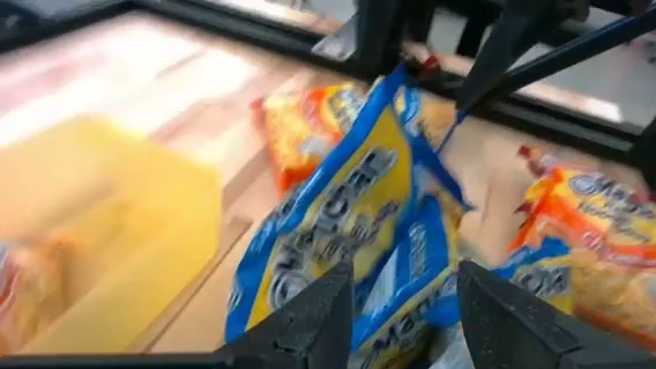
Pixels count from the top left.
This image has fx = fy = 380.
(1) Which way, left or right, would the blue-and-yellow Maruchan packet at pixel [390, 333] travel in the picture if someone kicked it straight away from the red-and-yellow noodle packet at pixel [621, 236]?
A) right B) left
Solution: B
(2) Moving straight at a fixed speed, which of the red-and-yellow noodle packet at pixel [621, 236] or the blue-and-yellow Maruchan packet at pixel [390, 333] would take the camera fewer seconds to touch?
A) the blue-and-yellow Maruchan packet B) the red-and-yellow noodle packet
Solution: A
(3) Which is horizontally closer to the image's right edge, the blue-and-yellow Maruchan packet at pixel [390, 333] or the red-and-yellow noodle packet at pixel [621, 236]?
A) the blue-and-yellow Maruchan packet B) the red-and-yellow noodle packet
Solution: B
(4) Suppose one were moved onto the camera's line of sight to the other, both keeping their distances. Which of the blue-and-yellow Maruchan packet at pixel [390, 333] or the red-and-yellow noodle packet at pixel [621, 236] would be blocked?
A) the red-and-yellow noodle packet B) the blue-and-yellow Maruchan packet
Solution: A
